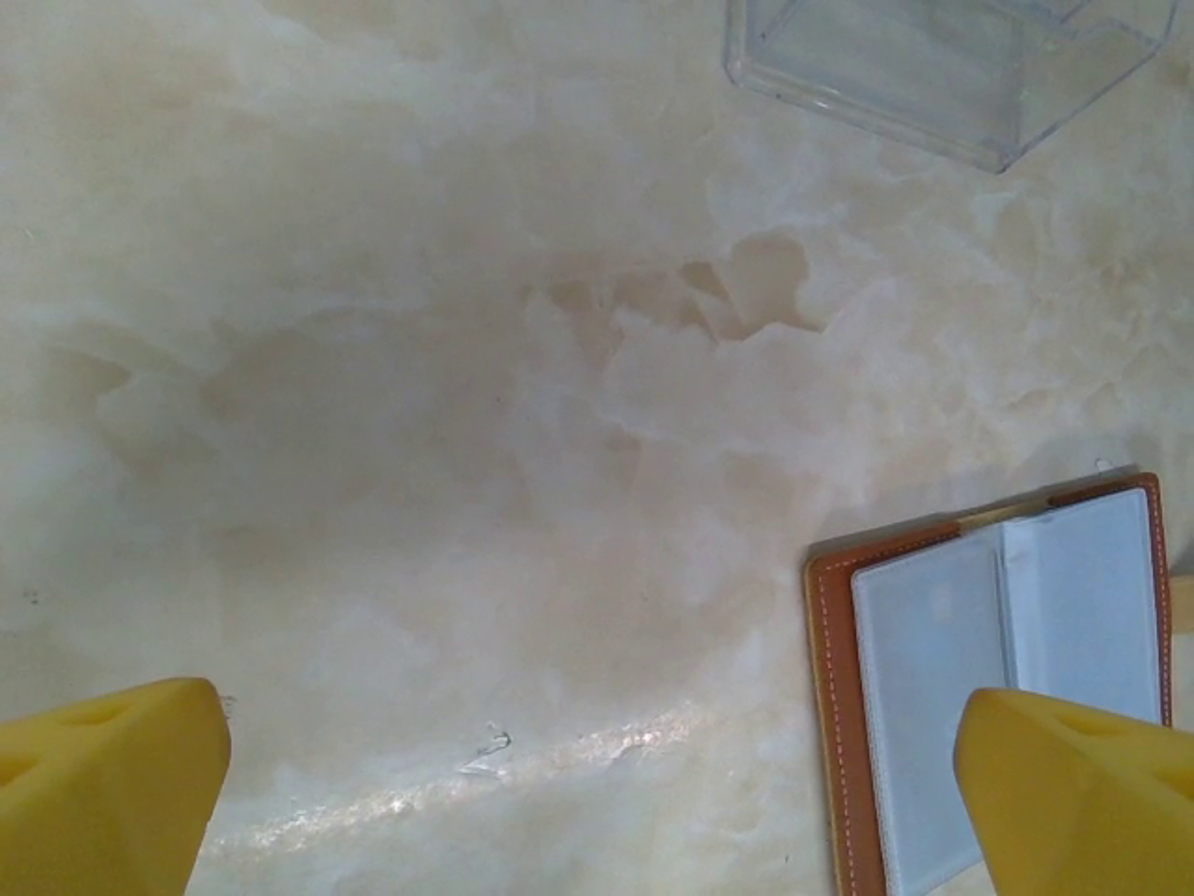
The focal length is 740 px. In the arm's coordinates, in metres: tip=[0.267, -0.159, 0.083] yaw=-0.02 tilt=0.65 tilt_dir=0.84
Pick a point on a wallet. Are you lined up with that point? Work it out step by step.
Wallet: at (1038, 592)
Spot straight below the gripper: (440, 619)
Gap right in the picture ≈ 0.188 m
Gap up in the picture ≈ -0.005 m (as if seen from straight overhead; perspective puts the point's pixel above the landing spot)
Picture right, in the arm's axes = (cos(yaw), sin(yaw)) = (cos(-0.02), sin(-0.02)) = (1.000, -0.020)
Picture up, in the arm's axes = (-sin(yaw), cos(yaw)) = (0.020, 1.000)
Move = gap right × picture right + gap up × picture up = 0.188 × (1.000, -0.020) + (-0.005) × (0.020, 1.000) = (0.188, -0.009) m
Target = tip + move = (0.267, -0.159) + (0.188, -0.009) = (0.455, -0.168) m
Length of the move = √(0.188² + (-0.009)²) = 0.188 m
Lined up (within 0.02 m)? 0.188 ≥ 0.02, so no
